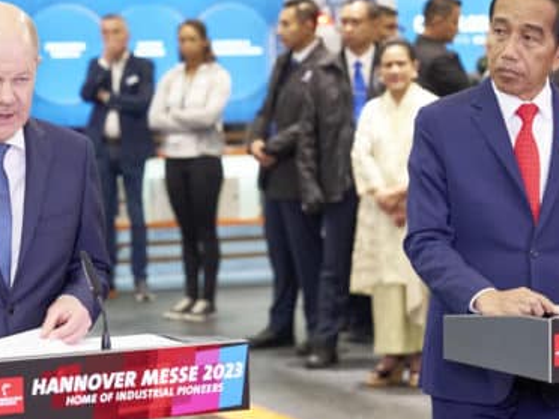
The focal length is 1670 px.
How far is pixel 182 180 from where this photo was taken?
400 inches

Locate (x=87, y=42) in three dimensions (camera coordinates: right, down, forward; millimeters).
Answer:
(-1463, -1273, 12739)

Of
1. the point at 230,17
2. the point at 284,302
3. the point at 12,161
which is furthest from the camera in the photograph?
the point at 230,17

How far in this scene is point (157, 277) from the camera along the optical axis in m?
12.7

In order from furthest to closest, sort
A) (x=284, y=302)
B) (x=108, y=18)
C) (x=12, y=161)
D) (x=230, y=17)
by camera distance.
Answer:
1. (x=230, y=17)
2. (x=108, y=18)
3. (x=284, y=302)
4. (x=12, y=161)

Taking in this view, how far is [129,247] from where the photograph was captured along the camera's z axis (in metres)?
11.9

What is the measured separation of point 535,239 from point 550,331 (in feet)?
1.60

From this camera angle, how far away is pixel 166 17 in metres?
12.9

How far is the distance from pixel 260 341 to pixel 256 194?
12.4 feet

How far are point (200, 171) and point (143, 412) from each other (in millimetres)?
7350

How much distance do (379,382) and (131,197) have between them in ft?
11.5

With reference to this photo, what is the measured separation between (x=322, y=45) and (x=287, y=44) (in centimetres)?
18

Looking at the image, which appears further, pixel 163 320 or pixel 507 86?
pixel 163 320

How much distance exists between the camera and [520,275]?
11.4 ft

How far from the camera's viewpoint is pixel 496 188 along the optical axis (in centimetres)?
349

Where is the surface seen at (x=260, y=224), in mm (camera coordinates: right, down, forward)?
(-147, 117, 13031)

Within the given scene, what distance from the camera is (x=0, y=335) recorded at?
3.00 meters

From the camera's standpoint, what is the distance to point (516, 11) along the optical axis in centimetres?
349

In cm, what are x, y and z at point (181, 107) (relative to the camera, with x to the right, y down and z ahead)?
(-59, -61, 1004)

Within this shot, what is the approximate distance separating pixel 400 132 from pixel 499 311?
14.7 feet

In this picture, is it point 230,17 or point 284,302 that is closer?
point 284,302

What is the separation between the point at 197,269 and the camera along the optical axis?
10436mm

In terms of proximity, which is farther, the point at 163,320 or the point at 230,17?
the point at 230,17
